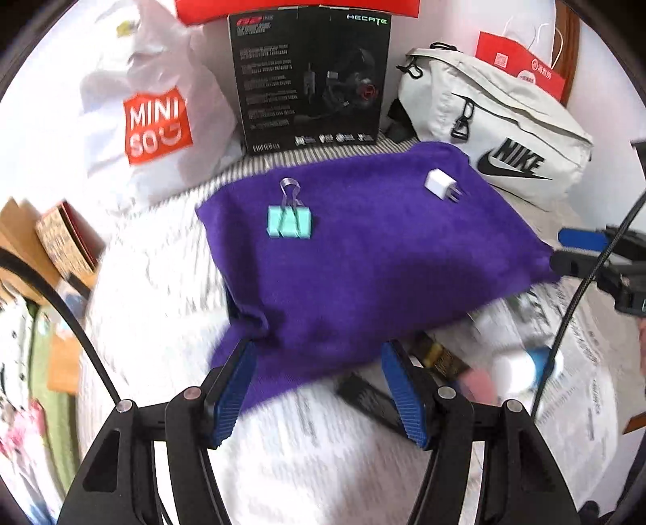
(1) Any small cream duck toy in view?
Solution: no
(2) What distance is there between the spot at (154,171) and the spot at (444,432)? In mm, please. Answer in a sentence.
Solution: The straight-line distance between the spot at (154,171) and the spot at (444,432) is 349 mm.
(3) Point to a teal binder clip, then give the depth in mm.
Solution: (290,224), 237 mm
(4) Point to the purple cloth, then give the depth in mm.
Solution: (363,259), 226 mm
